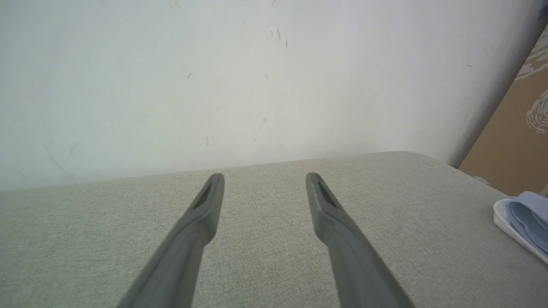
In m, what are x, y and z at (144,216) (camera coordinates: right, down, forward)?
(-0.141, 0.075, 0.230)

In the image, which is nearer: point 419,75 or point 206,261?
point 206,261

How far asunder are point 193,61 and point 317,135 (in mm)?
341

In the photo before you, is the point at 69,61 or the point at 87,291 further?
the point at 69,61

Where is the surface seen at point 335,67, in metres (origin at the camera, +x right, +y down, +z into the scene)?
(0.142, -0.183, 0.470)

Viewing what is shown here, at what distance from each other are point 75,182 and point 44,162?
0.06 meters

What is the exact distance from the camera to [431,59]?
1.818 ft

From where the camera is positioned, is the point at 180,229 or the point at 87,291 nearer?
the point at 180,229

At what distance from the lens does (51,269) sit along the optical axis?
0.539 feet

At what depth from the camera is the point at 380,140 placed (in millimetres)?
656

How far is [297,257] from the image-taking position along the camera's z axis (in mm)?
198

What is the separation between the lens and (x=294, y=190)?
0.30 meters

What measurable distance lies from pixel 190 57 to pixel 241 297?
1.175ft

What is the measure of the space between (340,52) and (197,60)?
297mm

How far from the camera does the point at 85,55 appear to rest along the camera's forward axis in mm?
309

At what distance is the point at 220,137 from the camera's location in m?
0.46

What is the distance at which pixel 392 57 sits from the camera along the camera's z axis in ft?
1.67

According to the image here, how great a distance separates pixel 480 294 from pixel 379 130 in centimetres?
51.1

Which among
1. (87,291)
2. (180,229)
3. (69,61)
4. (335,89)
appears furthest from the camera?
(335,89)

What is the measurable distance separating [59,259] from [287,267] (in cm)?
20.0

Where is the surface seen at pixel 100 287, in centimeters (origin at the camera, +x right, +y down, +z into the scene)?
(-13.4, 10.8, 15.7)

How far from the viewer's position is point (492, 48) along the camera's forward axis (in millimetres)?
617

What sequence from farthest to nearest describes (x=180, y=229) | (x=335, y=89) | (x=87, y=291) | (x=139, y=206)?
(x=335, y=89) → (x=139, y=206) → (x=87, y=291) → (x=180, y=229)
